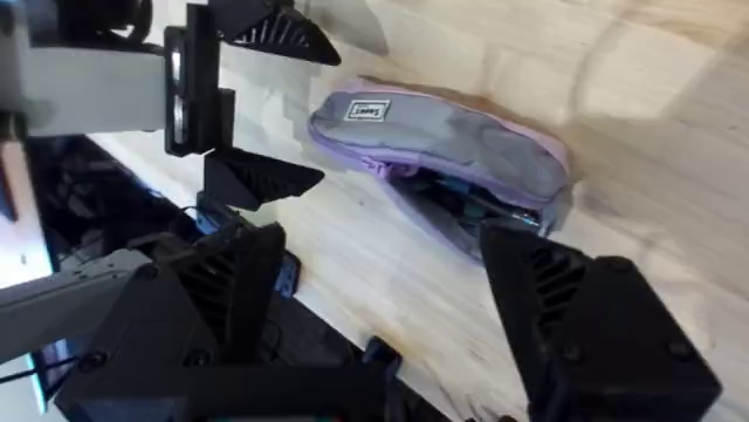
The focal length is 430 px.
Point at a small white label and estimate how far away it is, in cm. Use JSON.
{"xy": [368, 110], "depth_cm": 35.4}
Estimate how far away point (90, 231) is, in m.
1.839
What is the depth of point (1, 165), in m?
1.416
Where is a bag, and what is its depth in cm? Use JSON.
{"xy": [472, 170], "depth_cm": 27.9}
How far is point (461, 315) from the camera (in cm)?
44.4
